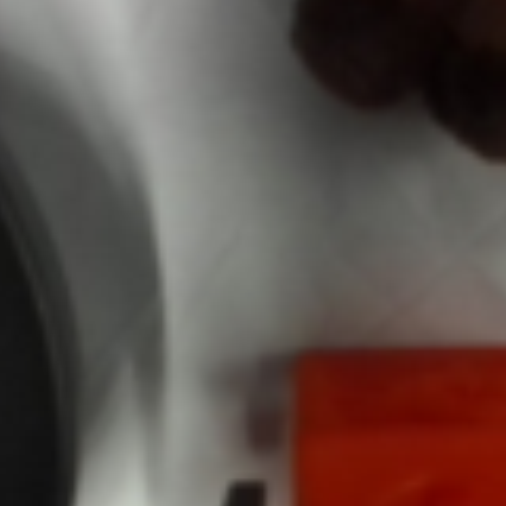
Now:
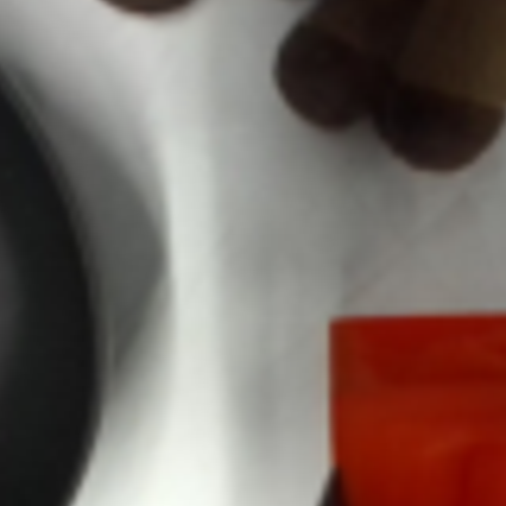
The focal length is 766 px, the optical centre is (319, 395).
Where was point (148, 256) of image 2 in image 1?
[130, 274]
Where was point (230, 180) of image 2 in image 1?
[234, 176]
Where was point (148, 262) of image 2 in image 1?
[130, 283]
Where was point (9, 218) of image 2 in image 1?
out of view
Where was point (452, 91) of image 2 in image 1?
out of view
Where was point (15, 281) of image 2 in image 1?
out of view
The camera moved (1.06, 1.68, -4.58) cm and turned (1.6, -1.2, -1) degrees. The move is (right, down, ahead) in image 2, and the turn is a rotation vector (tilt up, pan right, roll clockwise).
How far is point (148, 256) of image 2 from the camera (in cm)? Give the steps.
In image 1: (130, 274)
Lens distortion: small
With the camera's turn undone = (130, 274) rotated by (-1.6, 1.2, 1) degrees = (150, 293)
Disparity in y = 293 − 256 = 37 px
Pixels from centre = 293 − 395 = -102 px
Depth = (focal length × move down − pixels from centre × move ahead) / disparity = (766 × 1.68 − (-102) × (-4.58)) / 37 = (1286.88 − 467.16) / 37 = 819.72 / 37 = 22.2 cm
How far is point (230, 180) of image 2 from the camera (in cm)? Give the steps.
In image 1: (234, 176)
Lens distortion: small
With the camera's turn undone = (234, 176) rotated by (-1.6, 1.2, 1) degrees = (254, 198)
Disparity in x = 254 − 230 = 24 px
Pixels from centre = 254 − 319 = -65 px
Depth = (focal length × move right − pixels from centre × move ahead) / disparity = (766 × 1.06 − (-65) × (-4.58)) / 24 = (811.96 − 297.7) / 24 = 514.26 / 24 = 21.4 cm
